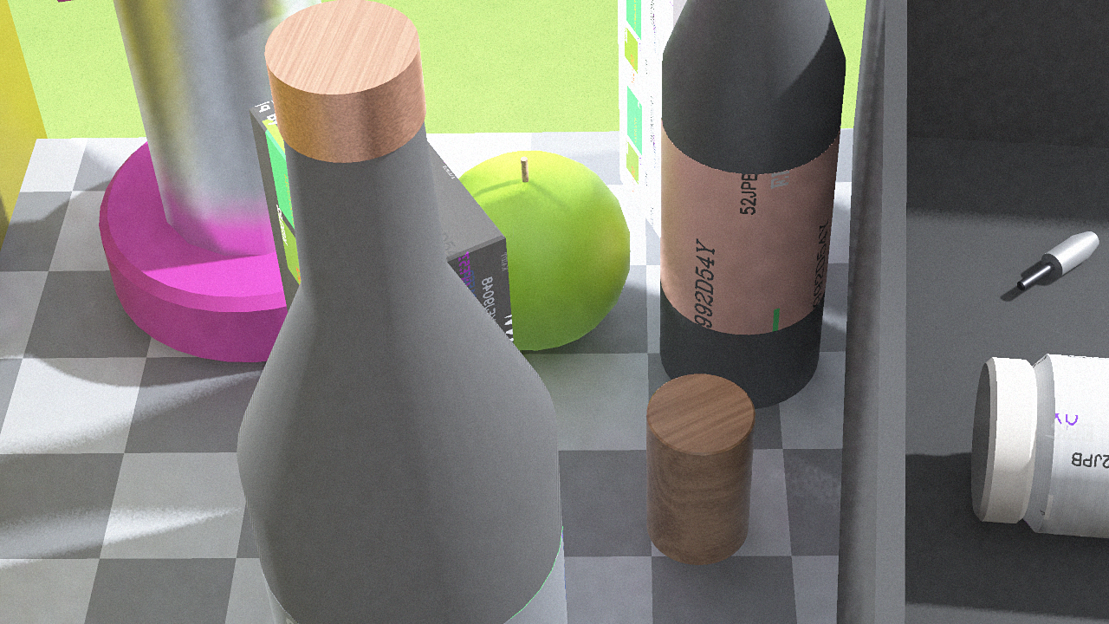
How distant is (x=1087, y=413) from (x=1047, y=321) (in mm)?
114

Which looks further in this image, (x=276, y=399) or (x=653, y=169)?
(x=653, y=169)

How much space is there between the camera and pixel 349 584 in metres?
0.434

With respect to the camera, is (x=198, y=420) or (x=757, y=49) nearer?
(x=757, y=49)

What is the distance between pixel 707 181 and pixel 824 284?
7.9 centimetres

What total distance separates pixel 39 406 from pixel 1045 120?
1.369 feet

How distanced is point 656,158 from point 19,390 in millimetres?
258

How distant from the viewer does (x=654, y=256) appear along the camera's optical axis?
0.760 metres

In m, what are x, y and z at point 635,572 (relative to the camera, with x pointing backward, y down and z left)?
(-0.651, 0.089, -0.028)

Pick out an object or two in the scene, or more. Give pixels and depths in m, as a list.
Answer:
- bottle [389,369]: 0.408 m
- cylinder [699,468]: 0.615 m

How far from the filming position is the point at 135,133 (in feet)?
7.292

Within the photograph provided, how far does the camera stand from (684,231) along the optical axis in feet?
2.138

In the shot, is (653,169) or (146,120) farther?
(653,169)

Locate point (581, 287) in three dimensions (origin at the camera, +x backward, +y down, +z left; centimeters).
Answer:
(-68.5, -0.9, -1.0)

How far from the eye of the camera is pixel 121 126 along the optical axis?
2.231m

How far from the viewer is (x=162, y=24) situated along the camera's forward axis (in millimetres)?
644

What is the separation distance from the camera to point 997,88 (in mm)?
777

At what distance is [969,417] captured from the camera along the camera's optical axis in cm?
69.1
